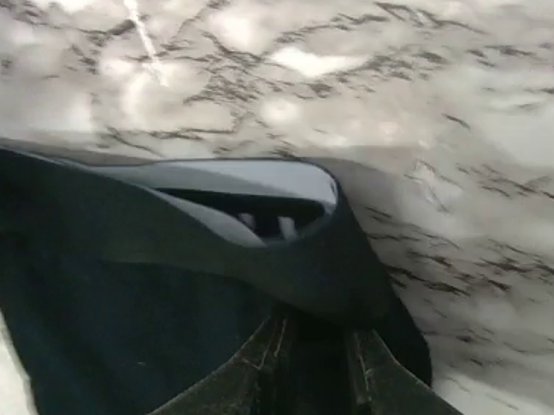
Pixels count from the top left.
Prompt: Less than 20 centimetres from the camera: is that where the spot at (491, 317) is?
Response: yes

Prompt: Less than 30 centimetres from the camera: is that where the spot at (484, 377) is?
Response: yes

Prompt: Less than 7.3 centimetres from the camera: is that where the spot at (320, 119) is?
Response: no

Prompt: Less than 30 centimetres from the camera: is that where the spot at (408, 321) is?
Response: yes

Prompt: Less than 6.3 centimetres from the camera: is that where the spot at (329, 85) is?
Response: no

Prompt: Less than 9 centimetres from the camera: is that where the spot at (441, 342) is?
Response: no

